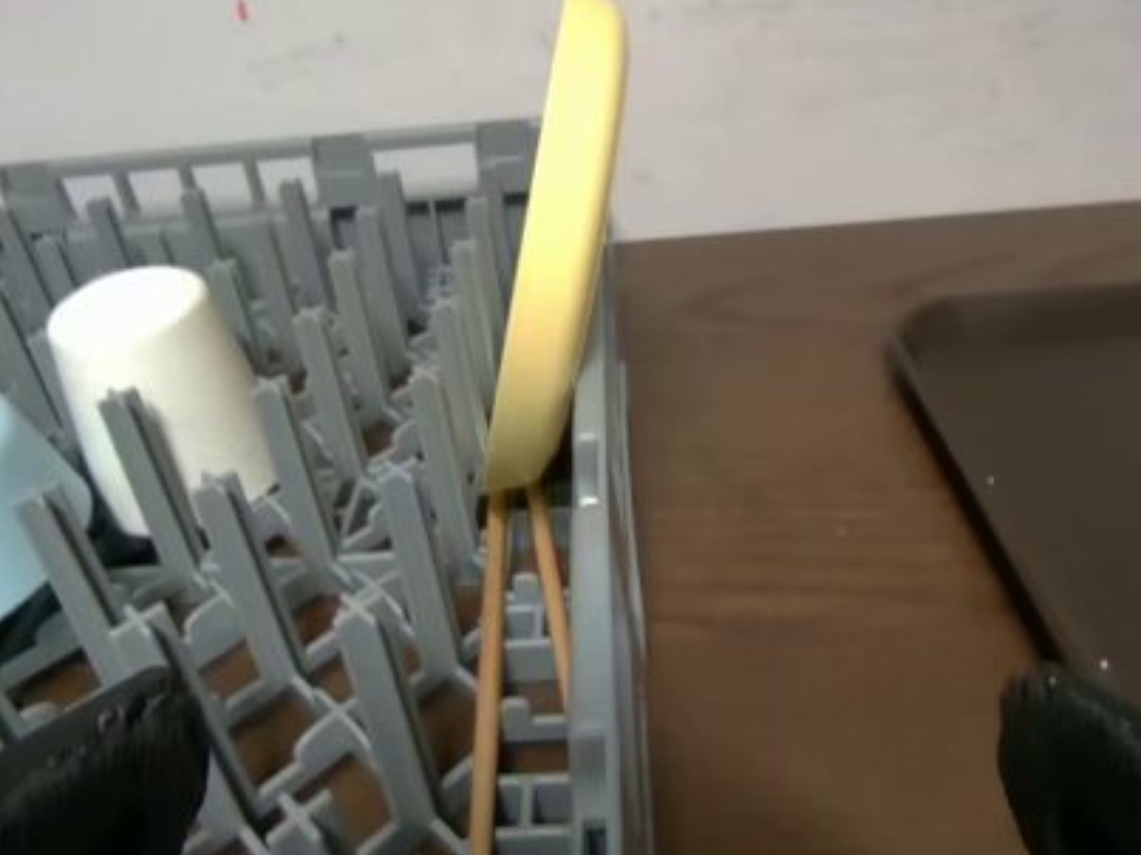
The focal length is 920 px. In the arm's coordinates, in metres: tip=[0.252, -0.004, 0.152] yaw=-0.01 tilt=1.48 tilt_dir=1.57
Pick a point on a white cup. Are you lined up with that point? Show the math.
White cup: pixel (137, 332)
Going straight down, the gripper lands: below the picture
Gap right in the picture ≈ -0.163 m
Gap up in the picture ≈ 0.219 m
Picture right, in the arm's axes = (cos(yaw), sin(yaw)) = (cos(-0.01), sin(-0.01)) = (1.000, -0.010)
Picture up, in the arm's axes = (-sin(yaw), cos(yaw)) = (0.010, 1.000)
Move = gap right × picture right + gap up × picture up = -0.163 × (1.000, -0.010) + 0.219 × (0.010, 1.000) = (-0.161, 0.221) m
New position = tip + move = (0.252, -0.004) + (-0.161, 0.221) = (0.091, 0.217) m
Distance to move = √((-0.161)² + 0.221²) = 0.273 m
Lined up (within 0.02 m)? 0.273 ≥ 0.02, so no
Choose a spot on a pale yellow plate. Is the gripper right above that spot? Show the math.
Pale yellow plate: pixel (570, 185)
Going straight down, the gripper lands: below the picture
Gap right in the picture ≈ -0.006 m
Gap up in the picture ≈ 0.178 m
Picture right, in the arm's axes = (cos(yaw), sin(yaw)) = (cos(-0.01), sin(-0.01)) = (1.000, -0.010)
Picture up, in the arm's axes = (-sin(yaw), cos(yaw)) = (0.010, 1.000)
Move = gap right × picture right + gap up × picture up = -0.006 × (1.000, -0.010) + 0.178 × (0.010, 1.000) = (-0.004, 0.178) m
New position = tip + move = (0.252, -0.004) + (-0.004, 0.178) = (0.248, 0.174) m
Distance to move = √((-0.004)² + 0.178²) = 0.178 m
Lined up (within 0.02 m)? 0.178 ≥ 0.02, so no
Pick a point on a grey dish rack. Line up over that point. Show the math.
Grey dish rack: pixel (355, 270)
Going straight down, the gripper lands: below the picture
Gap right in the picture ≈ -0.108 m
Gap up in the picture ≈ 0.306 m
Picture right, in the arm's axes = (cos(yaw), sin(yaw)) = (cos(-0.01), sin(-0.01)) = (1.000, -0.010)
Picture up, in the arm's axes = (-sin(yaw), cos(yaw)) = (0.010, 1.000)
Move = gap right × picture right + gap up × picture up = -0.108 × (1.000, -0.010) + 0.306 × (0.010, 1.000) = (-0.105, 0.307) m
New position = tip + move = (0.252, -0.004) + (-0.105, 0.307) = (0.147, 0.303) m
Distance to move = √((-0.105)² + 0.307²) = 0.324 m
Lined up before moving (within 0.02 m)? 0.324 ≥ 0.02, so no
